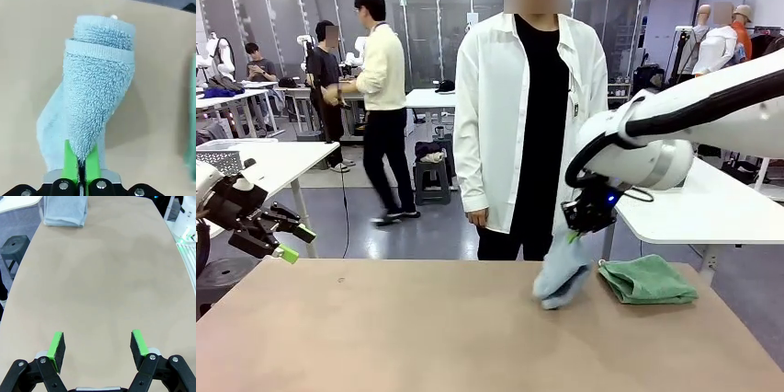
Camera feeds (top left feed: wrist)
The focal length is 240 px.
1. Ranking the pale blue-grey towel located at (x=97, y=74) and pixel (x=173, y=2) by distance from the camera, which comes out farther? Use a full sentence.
Between the pale blue-grey towel located at (x=97, y=74) and pixel (x=173, y=2), the greater distance from the camera belongs to pixel (x=173, y=2).
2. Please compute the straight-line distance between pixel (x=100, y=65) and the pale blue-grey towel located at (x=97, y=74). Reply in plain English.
Straight-line distance, pixel (x=100, y=65) to the pale blue-grey towel located at (x=97, y=74): 5 millimetres.
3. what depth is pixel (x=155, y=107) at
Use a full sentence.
The camera is separated from pixel (x=155, y=107) by 299 millimetres.
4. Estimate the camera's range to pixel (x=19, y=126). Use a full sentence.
The estimated depth of pixel (x=19, y=126) from the camera is 334 millimetres.
